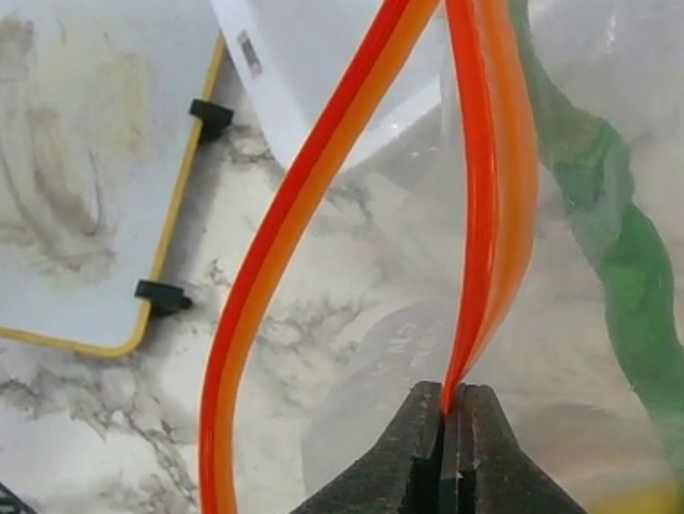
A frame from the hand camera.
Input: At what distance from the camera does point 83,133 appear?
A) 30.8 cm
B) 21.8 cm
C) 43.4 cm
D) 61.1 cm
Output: D)
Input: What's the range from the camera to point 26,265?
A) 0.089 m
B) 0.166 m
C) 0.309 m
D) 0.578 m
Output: D)
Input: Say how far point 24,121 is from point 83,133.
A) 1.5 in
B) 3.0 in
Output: A)
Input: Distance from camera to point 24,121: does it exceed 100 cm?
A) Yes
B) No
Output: B)
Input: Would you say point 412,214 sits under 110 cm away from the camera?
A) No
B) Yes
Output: B)
